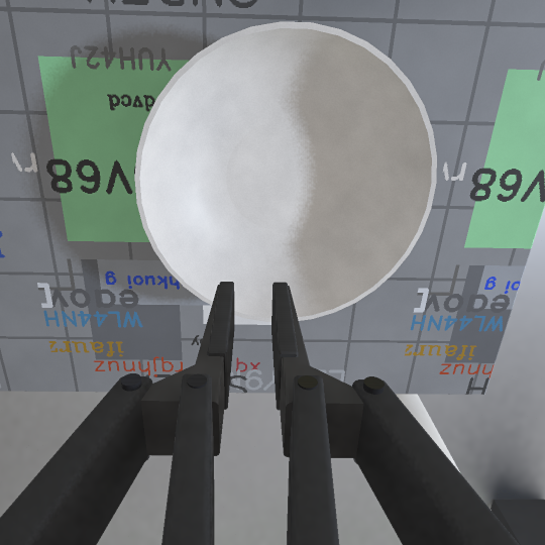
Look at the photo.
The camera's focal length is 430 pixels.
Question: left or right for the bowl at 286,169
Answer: Right.

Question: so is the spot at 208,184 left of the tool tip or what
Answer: Yes.

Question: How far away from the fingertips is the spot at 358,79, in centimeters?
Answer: 17.0 centimetres away.

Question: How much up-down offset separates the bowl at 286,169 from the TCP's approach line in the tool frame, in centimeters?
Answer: 1.8 centimetres up.

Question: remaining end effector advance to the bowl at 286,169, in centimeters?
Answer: Roughly 16.1 centimetres ahead of the tips.

